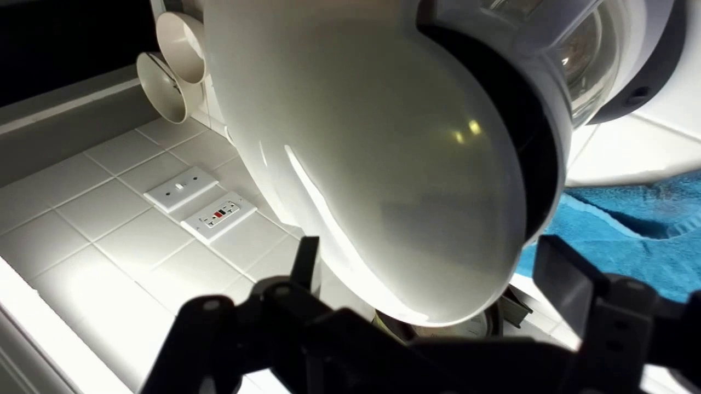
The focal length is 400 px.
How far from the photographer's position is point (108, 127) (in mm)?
851

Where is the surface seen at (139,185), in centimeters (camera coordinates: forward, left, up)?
(74.7, 39.8, 2.6)

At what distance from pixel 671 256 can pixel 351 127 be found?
1.525 feet

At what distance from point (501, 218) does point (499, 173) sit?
0.02 metres

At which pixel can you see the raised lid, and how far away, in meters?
[378, 164], 0.181 meters

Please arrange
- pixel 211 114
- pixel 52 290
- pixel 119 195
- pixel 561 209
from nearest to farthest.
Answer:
pixel 561 209, pixel 52 290, pixel 119 195, pixel 211 114

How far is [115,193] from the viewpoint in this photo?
72.6 cm

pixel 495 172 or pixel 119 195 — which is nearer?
pixel 495 172

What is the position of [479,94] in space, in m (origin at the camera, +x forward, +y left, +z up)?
(0.152, -0.048, 0.040)

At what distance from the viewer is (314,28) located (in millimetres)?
180

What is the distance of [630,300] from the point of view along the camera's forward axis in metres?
0.11

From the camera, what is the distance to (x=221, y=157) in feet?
2.73

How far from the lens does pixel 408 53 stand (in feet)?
0.51

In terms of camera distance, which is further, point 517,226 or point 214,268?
point 214,268

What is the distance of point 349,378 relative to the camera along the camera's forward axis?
8.4cm

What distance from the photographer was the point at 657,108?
1.306 feet

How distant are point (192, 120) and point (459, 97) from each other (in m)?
0.87

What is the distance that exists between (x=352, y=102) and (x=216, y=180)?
0.66 metres
